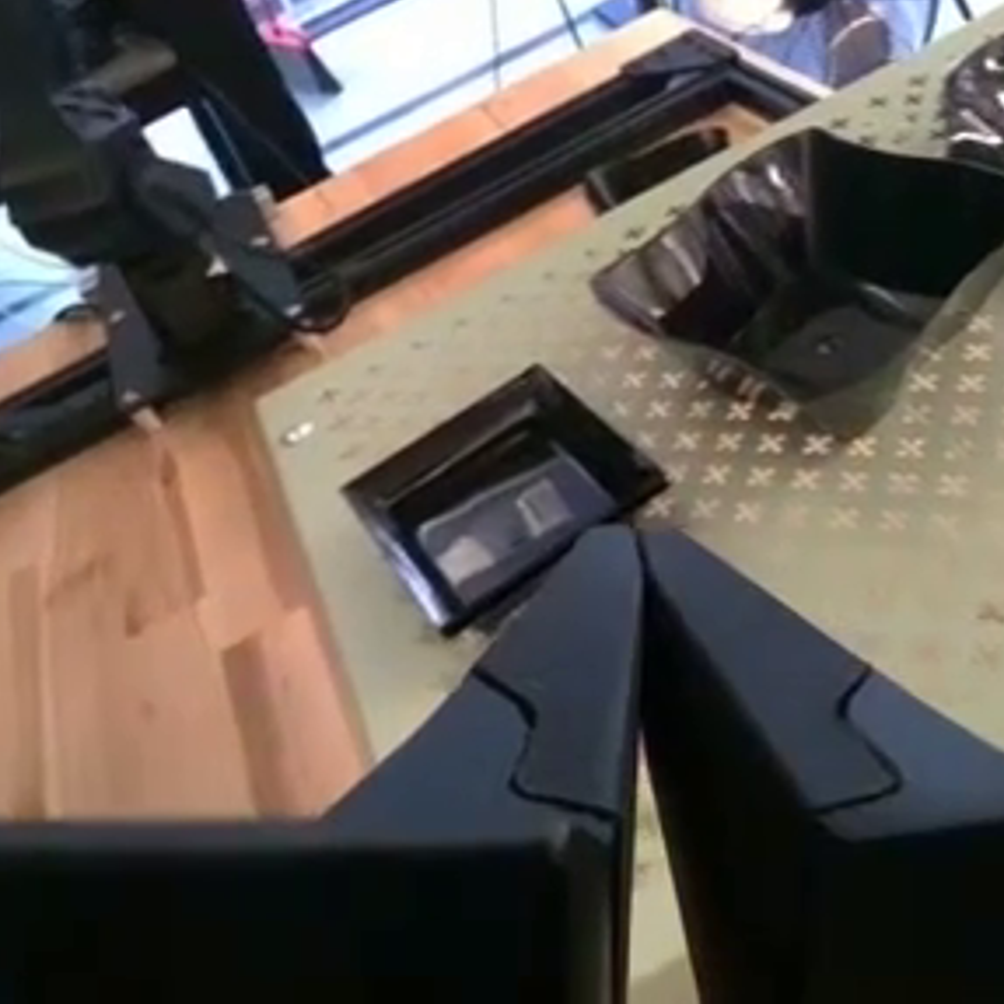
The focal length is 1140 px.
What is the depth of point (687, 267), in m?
0.31
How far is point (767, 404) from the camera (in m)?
0.29
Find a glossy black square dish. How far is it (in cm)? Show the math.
Position in the image: (474, 508)
Edges: (394, 565), (607, 424)
Size in pixels = sqrt((607 - 394)^2 + (565 - 424)^2) = 255 px
Actual size ≈ 6.2 cm
Distance from the camera = focal length * actual size / size in pixels = 1140 * 6.2 / 255 = 27.7 cm
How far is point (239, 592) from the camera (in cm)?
54.1
